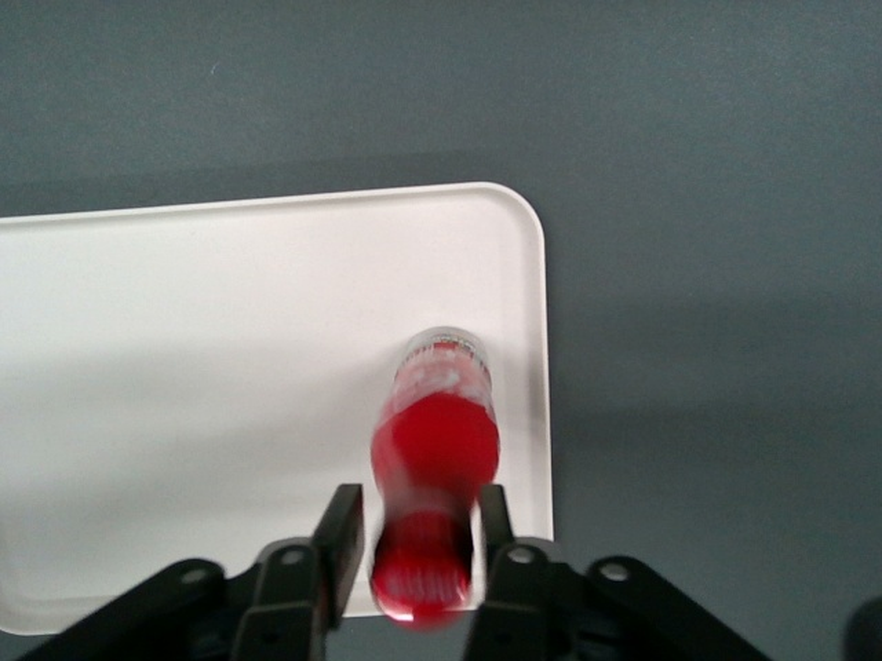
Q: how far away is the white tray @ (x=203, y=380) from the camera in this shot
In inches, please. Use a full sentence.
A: The white tray @ (x=203, y=380) appears at a camera distance of 12.1 inches.
